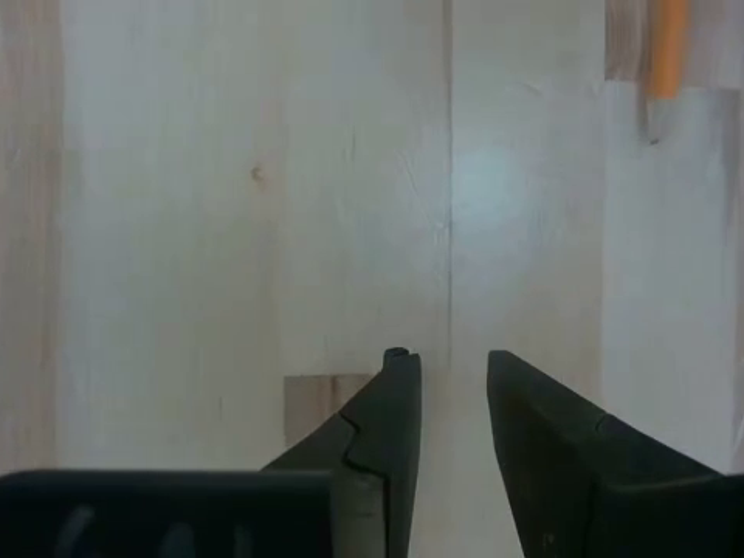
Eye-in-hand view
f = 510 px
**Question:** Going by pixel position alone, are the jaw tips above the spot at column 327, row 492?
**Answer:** Yes.

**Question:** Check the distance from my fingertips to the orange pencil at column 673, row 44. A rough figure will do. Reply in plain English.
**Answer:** The distance separating the orange pencil at column 673, row 44 from the fingertips is 11 cm.

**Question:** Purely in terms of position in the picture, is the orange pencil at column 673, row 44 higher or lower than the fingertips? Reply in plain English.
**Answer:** In the picture, the orange pencil at column 673, row 44 appears higher than the fingertips.

